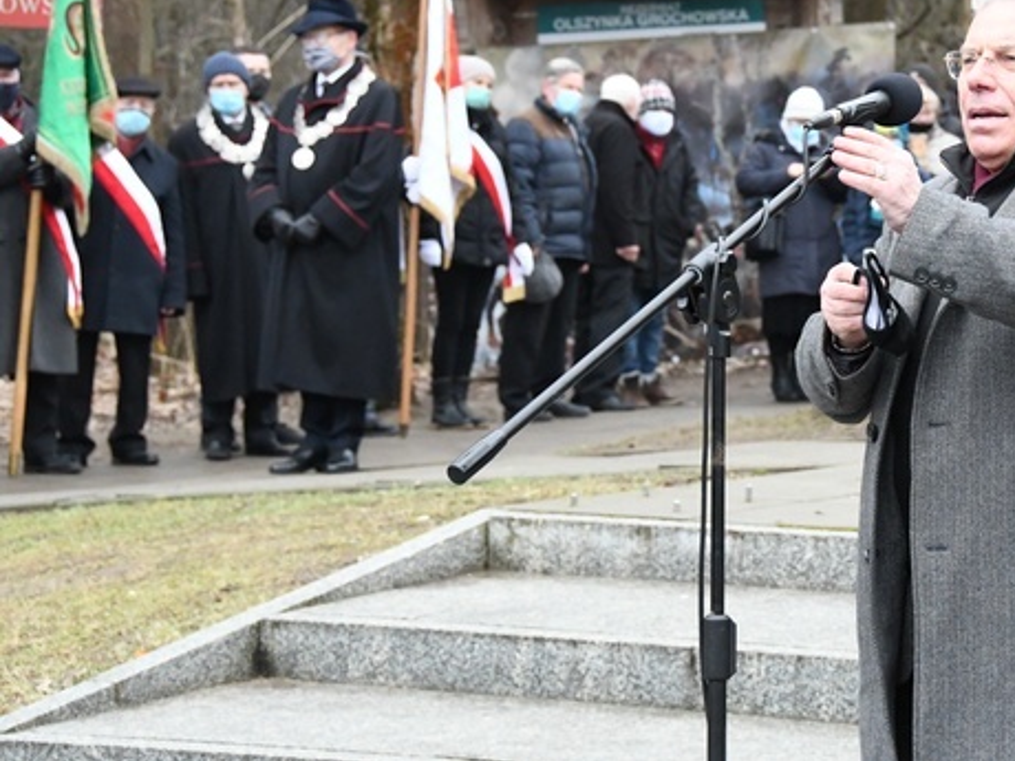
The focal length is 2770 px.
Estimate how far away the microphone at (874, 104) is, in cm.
437.9
